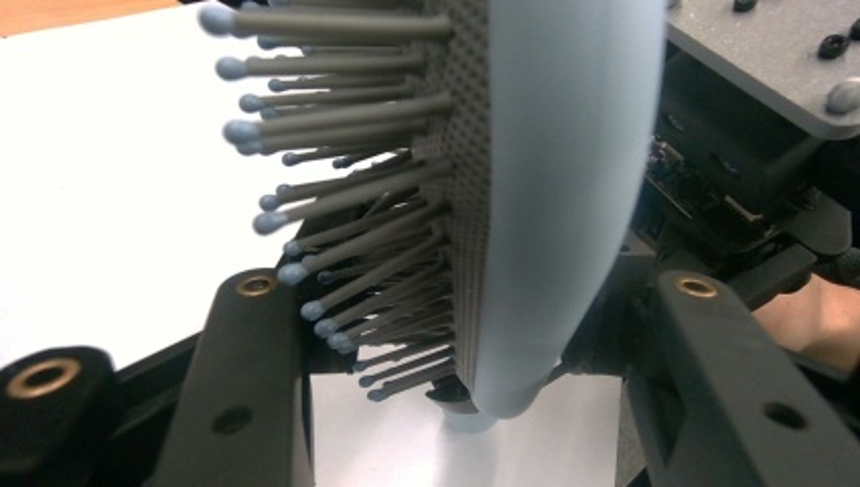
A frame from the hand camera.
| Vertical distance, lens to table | 210 millimetres |
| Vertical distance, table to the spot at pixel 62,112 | 0 millimetres |
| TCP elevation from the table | 144 millimetres |
